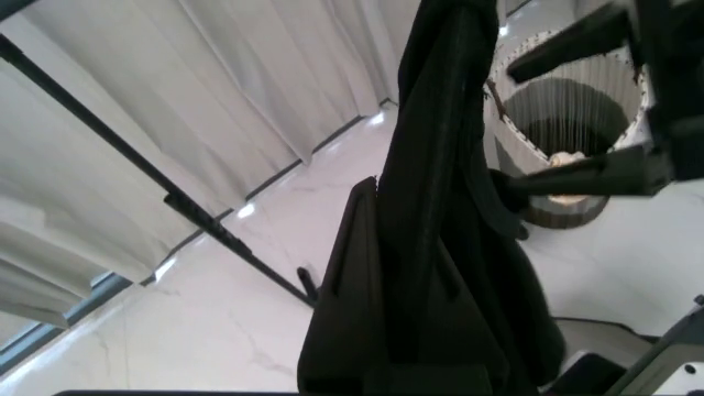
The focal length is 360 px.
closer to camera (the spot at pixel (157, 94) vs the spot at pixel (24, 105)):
spot at pixel (24, 105)
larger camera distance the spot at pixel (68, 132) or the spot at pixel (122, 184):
spot at pixel (122, 184)
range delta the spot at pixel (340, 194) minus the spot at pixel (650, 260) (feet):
1.9
